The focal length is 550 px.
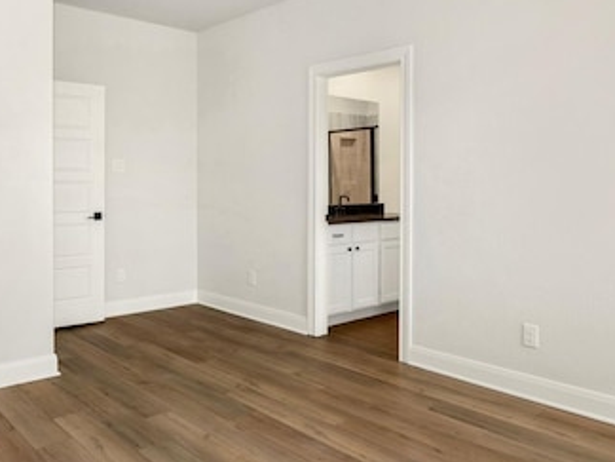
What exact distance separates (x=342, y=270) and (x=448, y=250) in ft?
4.26

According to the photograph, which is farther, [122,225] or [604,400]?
[122,225]

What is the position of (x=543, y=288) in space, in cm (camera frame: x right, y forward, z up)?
(131, 334, -30)

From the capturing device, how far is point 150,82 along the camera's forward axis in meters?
5.13

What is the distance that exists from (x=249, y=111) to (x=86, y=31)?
1641mm

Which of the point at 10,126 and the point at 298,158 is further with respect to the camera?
the point at 298,158

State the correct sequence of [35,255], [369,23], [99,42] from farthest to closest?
[99,42], [369,23], [35,255]

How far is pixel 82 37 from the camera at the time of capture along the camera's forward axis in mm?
4615

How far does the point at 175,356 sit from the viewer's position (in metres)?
3.95

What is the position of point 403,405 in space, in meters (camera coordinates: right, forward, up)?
(0.51, 3.26, -0.96)

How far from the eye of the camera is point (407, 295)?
154 inches

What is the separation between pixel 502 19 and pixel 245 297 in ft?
10.2

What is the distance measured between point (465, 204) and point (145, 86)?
319cm

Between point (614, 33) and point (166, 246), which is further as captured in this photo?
point (166, 246)

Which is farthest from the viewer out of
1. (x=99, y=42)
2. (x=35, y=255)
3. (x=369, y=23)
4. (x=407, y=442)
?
(x=99, y=42)

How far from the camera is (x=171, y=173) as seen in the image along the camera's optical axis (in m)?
5.37

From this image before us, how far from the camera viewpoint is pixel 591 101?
3076 millimetres

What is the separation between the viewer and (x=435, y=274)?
379cm

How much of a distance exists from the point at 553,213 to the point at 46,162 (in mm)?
3068

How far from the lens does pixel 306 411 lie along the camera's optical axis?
3123 millimetres

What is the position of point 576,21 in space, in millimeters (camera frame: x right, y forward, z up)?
(1437, 3083, 1144)

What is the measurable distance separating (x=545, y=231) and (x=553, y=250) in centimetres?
11

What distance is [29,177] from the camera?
130 inches
